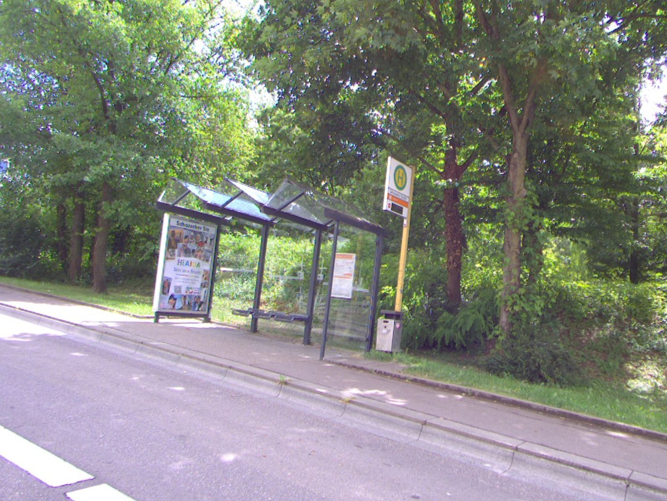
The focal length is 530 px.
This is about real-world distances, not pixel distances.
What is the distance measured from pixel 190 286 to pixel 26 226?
11.1 metres

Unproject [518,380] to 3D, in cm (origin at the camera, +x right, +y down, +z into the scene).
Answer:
(319, 215, 867)

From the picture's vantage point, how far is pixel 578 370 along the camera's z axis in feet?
29.8

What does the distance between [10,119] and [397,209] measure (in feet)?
35.3

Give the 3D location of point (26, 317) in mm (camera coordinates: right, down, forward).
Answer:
(-5664, 1223, 10695)

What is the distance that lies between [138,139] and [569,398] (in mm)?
14872

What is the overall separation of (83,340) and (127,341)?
102 cm

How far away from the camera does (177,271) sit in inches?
467

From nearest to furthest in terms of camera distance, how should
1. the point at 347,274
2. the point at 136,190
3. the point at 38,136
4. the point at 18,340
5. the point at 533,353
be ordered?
1. the point at 18,340
2. the point at 533,353
3. the point at 347,274
4. the point at 38,136
5. the point at 136,190

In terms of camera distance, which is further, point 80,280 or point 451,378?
point 80,280

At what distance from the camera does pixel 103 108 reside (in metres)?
16.8

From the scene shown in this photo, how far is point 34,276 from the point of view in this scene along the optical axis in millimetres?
20193

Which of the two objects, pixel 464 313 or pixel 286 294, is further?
pixel 286 294

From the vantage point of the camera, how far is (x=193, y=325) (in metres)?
11.8

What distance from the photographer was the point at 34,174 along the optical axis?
1636 centimetres

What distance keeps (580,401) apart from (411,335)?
4852mm

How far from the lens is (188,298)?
39.8 feet

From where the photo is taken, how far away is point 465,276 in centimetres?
1590

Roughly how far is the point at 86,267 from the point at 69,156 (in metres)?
7.48

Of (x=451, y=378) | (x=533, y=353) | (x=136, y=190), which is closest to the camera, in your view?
(x=451, y=378)

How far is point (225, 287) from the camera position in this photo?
61.6 feet

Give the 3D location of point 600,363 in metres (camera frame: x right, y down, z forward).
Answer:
(5.54, 2.25, 10.21)

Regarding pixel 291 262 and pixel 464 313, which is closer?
pixel 464 313
